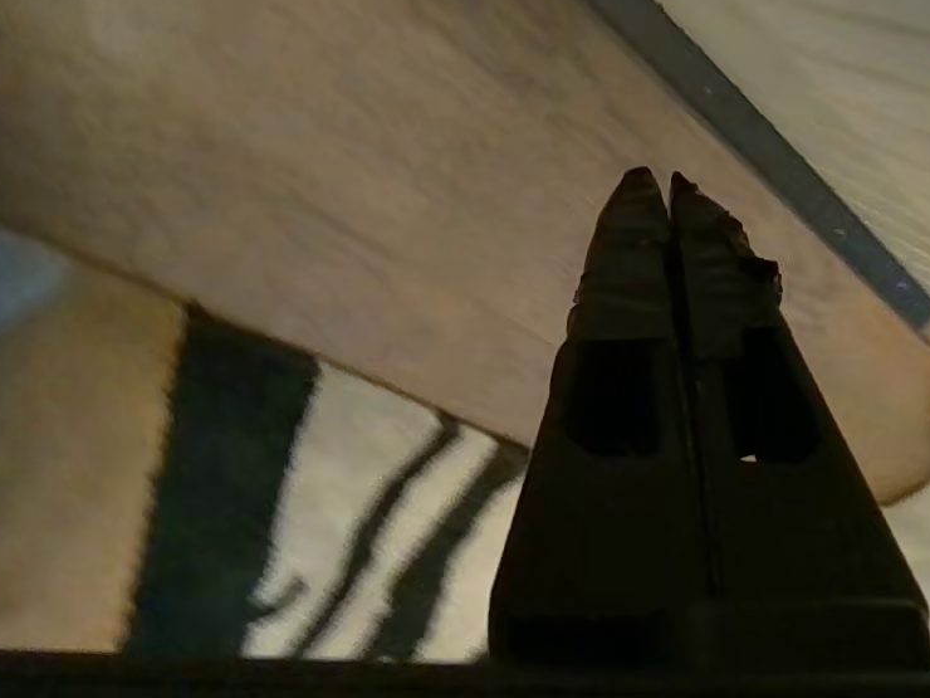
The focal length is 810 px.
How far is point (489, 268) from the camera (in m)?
0.573
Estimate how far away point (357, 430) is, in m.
0.573
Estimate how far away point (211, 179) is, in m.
0.470
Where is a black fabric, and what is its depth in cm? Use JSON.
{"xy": [246, 379], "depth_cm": 52.3}
